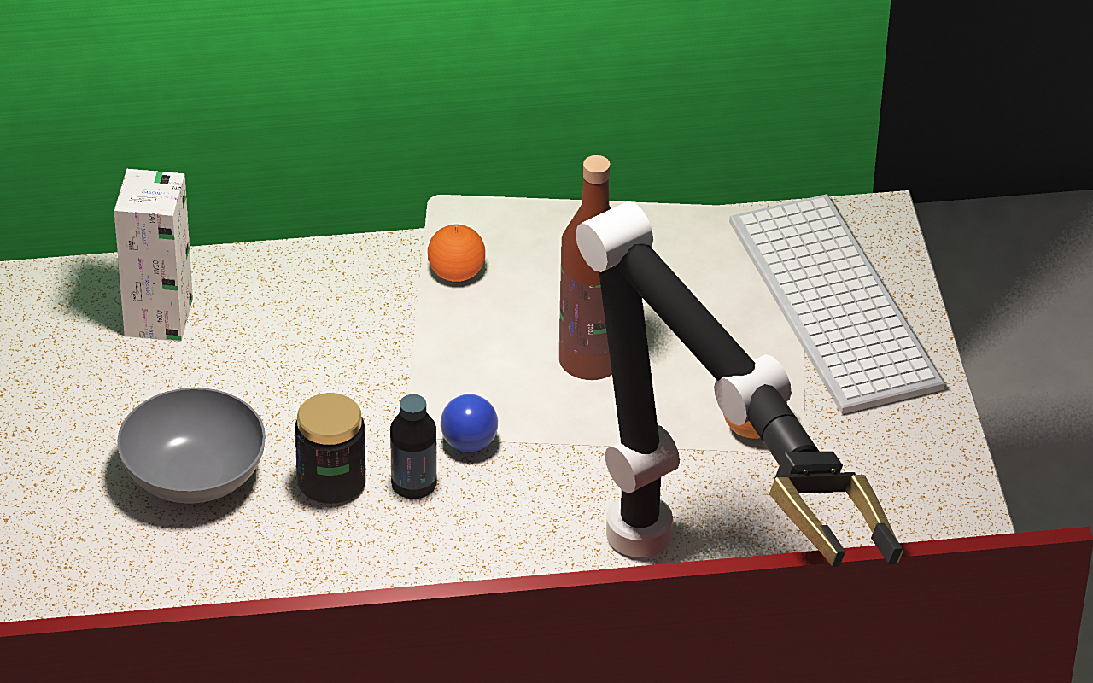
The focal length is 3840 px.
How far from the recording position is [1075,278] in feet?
18.66

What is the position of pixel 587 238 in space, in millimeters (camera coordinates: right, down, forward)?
(44, -109, 4077)

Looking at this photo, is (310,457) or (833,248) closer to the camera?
(310,457)

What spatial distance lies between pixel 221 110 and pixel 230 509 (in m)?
0.67

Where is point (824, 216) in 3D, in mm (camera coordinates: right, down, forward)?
(341, -153, 4709)

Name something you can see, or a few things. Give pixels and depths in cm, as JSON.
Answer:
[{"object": "ball", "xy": [469, 423], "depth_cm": 437.8}, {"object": "keyboard", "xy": [836, 304], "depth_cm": 459.2}]

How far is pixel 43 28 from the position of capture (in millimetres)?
4695

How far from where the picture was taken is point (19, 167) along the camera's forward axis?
4839 millimetres

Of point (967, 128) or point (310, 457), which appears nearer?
point (310, 457)

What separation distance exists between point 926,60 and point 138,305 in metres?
1.55

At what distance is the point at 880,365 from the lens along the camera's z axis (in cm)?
451.6

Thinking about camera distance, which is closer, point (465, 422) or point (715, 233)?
point (465, 422)

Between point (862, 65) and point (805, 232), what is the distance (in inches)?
12.85

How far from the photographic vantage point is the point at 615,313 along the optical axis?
4121 millimetres

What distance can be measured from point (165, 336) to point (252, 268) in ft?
0.53

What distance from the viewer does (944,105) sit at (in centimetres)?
567.6

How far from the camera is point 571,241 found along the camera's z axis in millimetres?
4393

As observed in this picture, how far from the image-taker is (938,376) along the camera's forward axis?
14.786 ft
